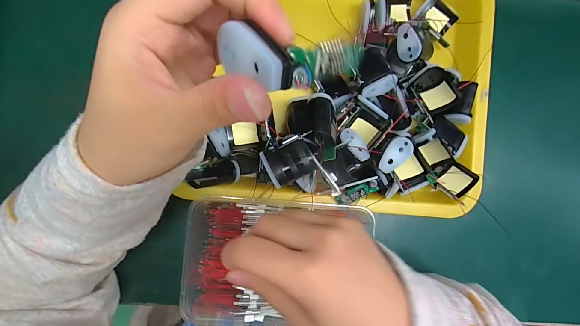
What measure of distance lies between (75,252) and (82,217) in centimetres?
3.9

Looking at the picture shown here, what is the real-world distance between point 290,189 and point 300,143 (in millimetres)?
54

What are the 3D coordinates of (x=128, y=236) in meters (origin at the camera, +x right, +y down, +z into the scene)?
(-0.118, 0.053, 0.204)

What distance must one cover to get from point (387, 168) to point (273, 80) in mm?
193

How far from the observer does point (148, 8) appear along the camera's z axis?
0.098m

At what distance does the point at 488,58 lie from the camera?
0.985ft

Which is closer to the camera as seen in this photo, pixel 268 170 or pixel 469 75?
pixel 268 170

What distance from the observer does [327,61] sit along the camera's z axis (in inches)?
4.22

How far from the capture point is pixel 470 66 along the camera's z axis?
0.310 m

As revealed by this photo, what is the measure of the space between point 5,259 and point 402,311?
23.5cm

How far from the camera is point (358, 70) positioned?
27.3 centimetres

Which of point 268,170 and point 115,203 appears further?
point 268,170

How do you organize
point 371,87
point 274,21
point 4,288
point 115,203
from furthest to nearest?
point 371,87 → point 4,288 → point 115,203 → point 274,21

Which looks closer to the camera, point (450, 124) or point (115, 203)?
point (115, 203)

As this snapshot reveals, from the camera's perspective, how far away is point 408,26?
0.279 meters

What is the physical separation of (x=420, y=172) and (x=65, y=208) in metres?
0.271

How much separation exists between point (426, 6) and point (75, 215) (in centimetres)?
36.2

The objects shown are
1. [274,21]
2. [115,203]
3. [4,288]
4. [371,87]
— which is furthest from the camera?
[371,87]

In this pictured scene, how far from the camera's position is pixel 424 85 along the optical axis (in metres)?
0.279

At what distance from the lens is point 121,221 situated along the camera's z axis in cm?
16.8

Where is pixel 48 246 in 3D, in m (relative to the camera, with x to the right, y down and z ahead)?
(-0.141, 0.049, 0.165)

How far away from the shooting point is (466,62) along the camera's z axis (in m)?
0.314

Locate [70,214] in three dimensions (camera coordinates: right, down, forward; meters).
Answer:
(-0.112, 0.026, 0.144)
